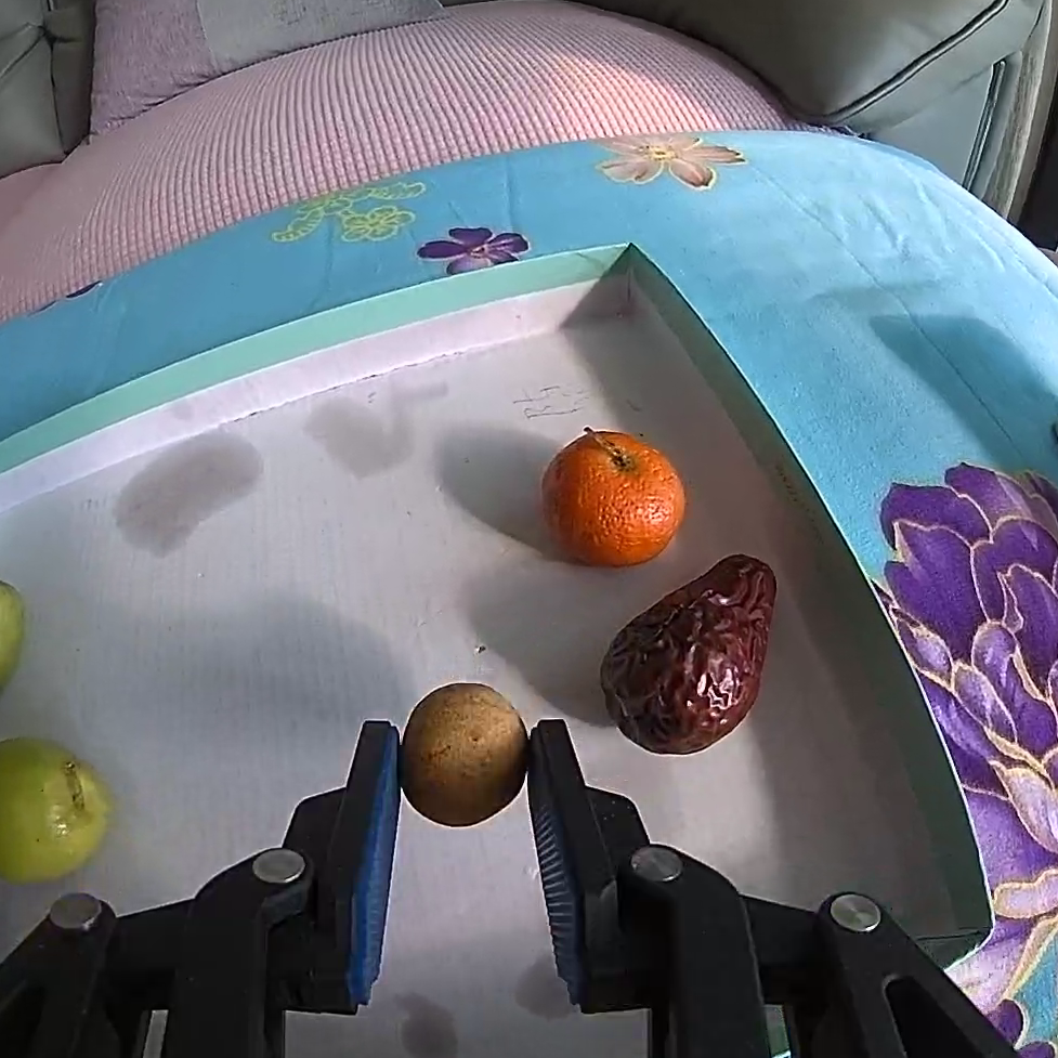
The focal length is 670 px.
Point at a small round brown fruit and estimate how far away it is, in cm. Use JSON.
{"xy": [464, 765], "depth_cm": 11.3}
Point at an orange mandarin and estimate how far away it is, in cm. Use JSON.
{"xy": [612, 498], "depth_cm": 15.8}
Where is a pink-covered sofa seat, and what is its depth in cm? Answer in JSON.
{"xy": [374, 118], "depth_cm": 38.0}
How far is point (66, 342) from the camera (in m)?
0.300
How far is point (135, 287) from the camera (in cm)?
31.4
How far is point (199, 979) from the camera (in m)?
0.058
